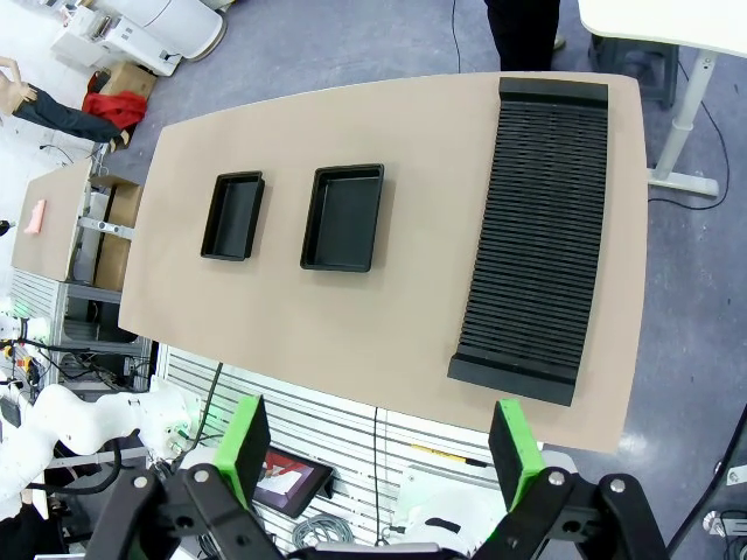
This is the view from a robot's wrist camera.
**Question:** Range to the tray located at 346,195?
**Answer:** 74.3 centimeters.

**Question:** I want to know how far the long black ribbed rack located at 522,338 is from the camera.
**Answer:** 55.9 centimeters.

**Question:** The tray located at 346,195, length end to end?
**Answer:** 18.7 centimeters.

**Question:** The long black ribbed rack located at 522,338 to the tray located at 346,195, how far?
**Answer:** 39.9 centimeters.

